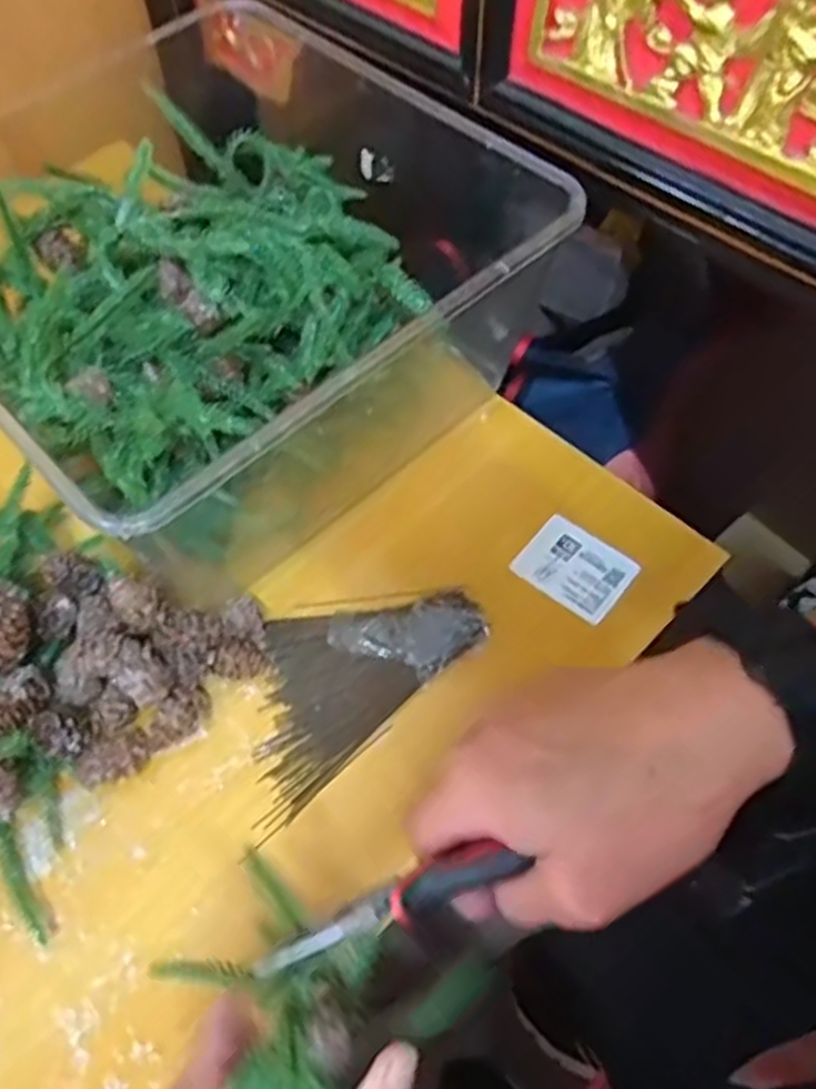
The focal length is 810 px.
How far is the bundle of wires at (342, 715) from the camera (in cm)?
43.8
